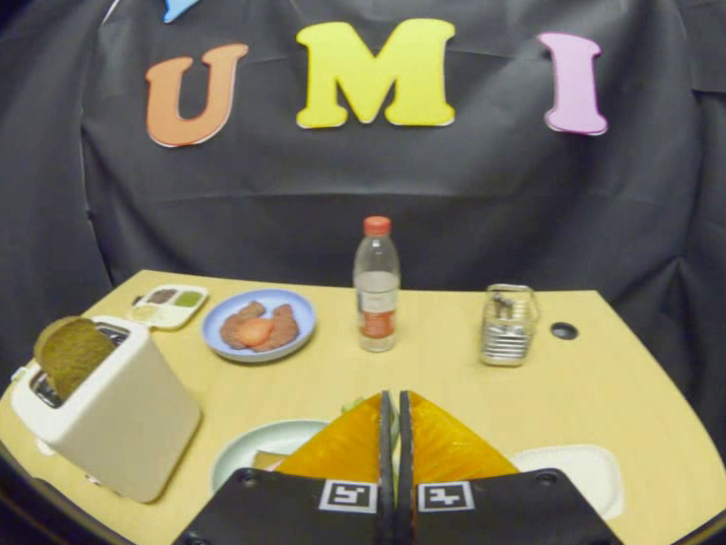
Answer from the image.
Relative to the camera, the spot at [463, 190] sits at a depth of 698 mm.
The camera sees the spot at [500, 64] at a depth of 541 mm.
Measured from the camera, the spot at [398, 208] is 738 mm away.
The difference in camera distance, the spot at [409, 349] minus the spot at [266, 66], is -97 mm.
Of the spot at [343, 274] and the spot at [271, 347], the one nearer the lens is the spot at [271, 347].
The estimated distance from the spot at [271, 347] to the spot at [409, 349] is 224 mm.
